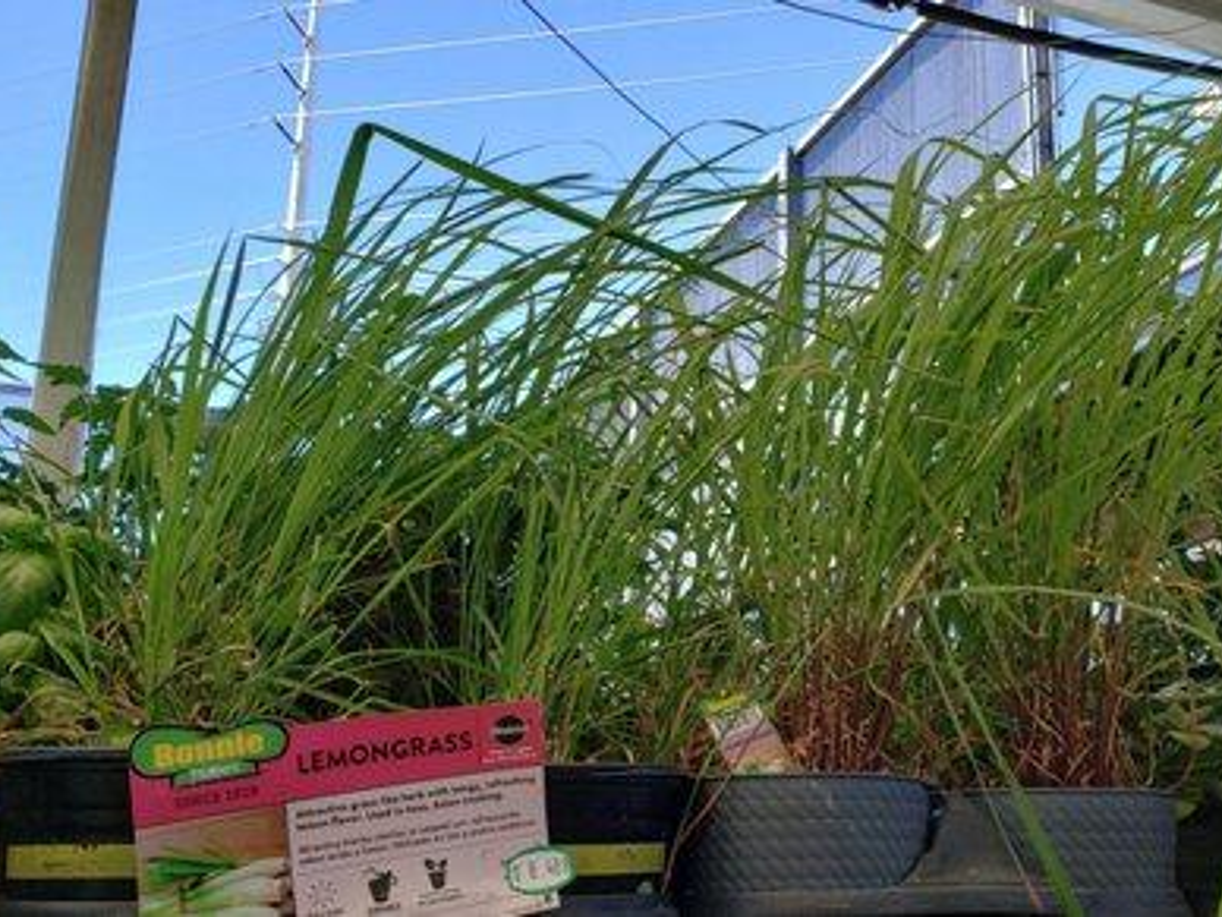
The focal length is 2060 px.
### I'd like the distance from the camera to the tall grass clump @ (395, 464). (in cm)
~114.3 centimetres

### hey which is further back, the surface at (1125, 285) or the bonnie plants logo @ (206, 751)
The surface at (1125, 285)

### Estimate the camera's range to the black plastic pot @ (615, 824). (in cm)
~103.2 centimetres

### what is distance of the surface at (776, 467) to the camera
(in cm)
~118.3 centimetres

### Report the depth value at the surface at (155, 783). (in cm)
~93.8 centimetres

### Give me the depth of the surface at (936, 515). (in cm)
~110.8 centimetres

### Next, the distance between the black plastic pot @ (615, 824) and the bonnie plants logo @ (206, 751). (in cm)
~20.7 centimetres

